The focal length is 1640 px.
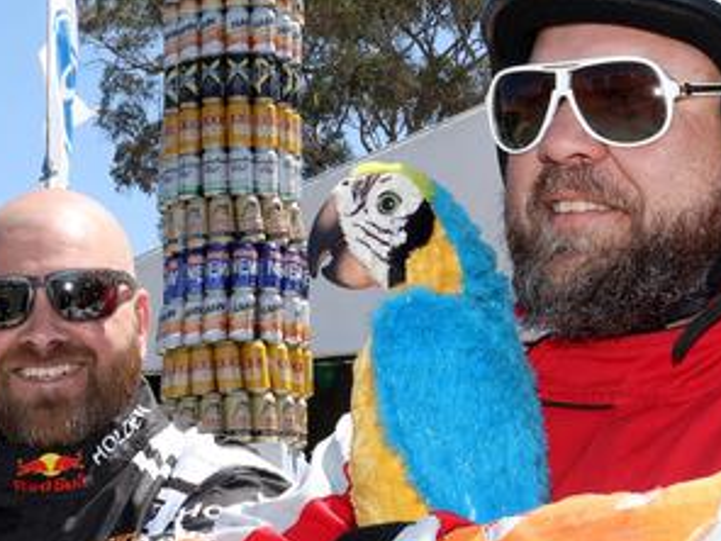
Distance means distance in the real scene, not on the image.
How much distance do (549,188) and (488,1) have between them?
31cm

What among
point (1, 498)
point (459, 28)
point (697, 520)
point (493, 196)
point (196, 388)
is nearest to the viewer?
point (697, 520)

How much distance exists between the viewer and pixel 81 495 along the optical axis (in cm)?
311

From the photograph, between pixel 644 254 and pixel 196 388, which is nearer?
pixel 644 254

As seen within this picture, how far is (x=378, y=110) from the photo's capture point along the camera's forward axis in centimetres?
2356

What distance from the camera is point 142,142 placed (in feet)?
80.4

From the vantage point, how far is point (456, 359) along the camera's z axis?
184cm

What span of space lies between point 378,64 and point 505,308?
21.6 metres

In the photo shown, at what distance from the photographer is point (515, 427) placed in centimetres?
182

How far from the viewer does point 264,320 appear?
7.49 meters

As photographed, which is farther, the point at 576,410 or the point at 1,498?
the point at 1,498

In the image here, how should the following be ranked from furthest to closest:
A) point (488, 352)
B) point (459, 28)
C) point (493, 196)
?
point (459, 28)
point (493, 196)
point (488, 352)

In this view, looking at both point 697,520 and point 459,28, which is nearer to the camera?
point 697,520

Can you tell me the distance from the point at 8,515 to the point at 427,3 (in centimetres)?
2114

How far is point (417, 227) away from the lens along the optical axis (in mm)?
2028

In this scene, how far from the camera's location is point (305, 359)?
300 inches

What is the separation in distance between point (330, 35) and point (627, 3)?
21625mm

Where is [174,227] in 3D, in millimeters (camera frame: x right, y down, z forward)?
(-876, -200, 7648)

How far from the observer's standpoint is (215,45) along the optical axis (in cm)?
761

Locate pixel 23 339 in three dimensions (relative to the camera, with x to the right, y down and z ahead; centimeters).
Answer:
(-67, 14, 320)

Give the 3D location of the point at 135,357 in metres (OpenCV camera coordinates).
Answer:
(-0.46, 0.18, 3.34)

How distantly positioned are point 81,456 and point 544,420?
4.70ft

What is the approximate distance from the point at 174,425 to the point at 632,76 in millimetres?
1686
